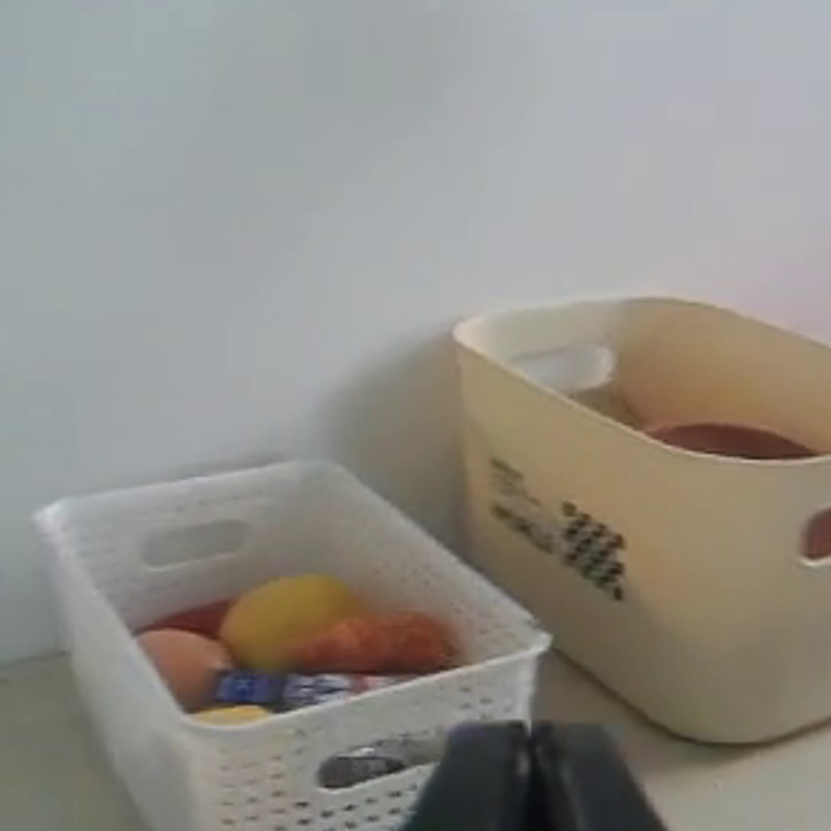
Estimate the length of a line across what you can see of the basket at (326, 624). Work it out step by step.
True size ≈ 15.8 cm
Edge pixels: (109, 754), (450, 551)
Size in the image = √((450 − 109)² + (754 − 551)²) = 397 px
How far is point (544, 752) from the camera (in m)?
0.108
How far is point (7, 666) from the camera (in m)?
0.654
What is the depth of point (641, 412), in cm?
80.3
